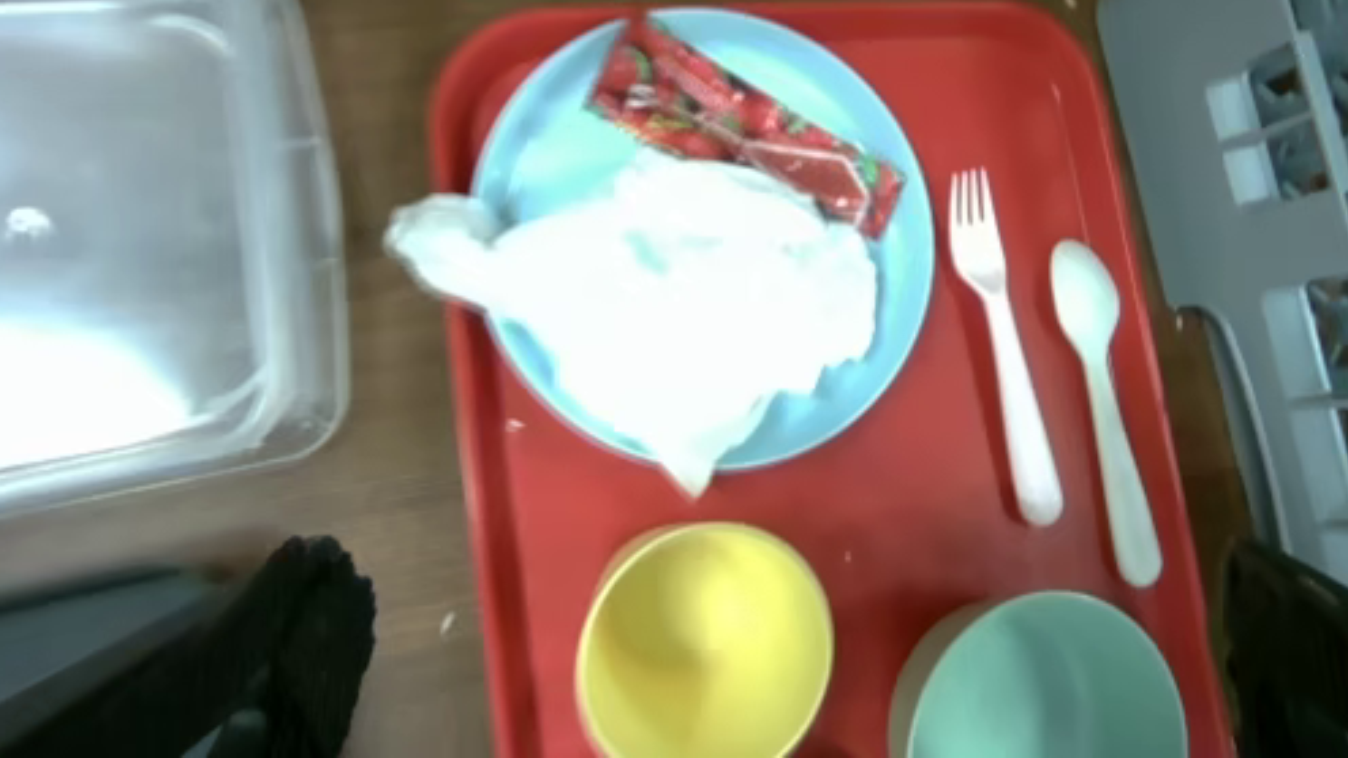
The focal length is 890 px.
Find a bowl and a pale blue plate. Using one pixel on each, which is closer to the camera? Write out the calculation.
Bowl: pixel (707, 631), depth ≈ 28.5 cm
Pale blue plate: pixel (555, 150), depth ≈ 35.1 cm
Comparison: 28.5 < 35.1
Closer: bowl
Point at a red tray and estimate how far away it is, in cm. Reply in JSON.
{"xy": [887, 503], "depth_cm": 37.1}
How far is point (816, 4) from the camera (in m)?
0.387
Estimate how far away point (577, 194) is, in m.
0.354
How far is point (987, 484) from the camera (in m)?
0.384
